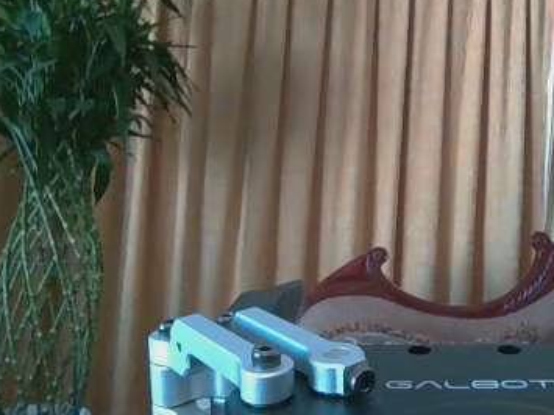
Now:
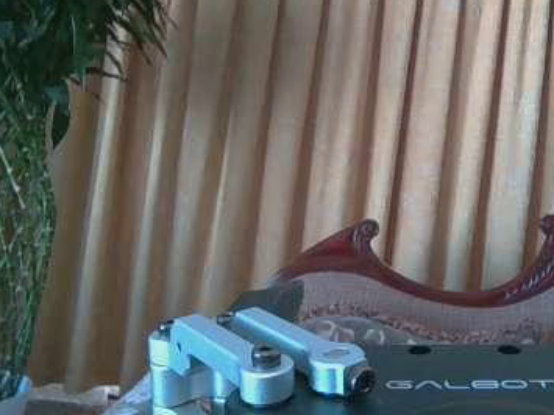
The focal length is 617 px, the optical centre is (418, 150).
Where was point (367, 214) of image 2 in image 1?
[376, 243]
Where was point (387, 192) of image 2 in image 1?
[393, 222]
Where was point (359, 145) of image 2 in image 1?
[364, 181]
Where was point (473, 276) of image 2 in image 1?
[475, 292]
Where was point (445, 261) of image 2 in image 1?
[449, 280]
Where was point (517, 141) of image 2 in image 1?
[506, 167]
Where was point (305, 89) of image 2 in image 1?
[312, 134]
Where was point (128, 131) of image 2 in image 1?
[155, 183]
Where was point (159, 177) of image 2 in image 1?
[186, 222]
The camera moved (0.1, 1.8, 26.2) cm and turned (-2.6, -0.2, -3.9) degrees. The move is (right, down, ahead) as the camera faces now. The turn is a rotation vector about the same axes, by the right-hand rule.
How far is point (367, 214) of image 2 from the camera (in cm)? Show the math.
In image 1: (376, 243)
Lens distortion: small
Corrected for the turn = (376, 243) rotated by (2.6, 0.2, 3.9) degrees = (373, 212)
Shift in x = 373 - 367 = 6 px, too small to triangulate
Depth by eye: about 241.1 cm
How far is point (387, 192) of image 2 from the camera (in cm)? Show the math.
In image 1: (393, 222)
Lens distortion: small
Corrected for the turn = (393, 222) rotated by (2.6, 0.2, 3.9) degrees = (391, 192)
Shift in x = 391 - 387 = 4 px, too small to triangulate
Depth by eye: about 240.9 cm
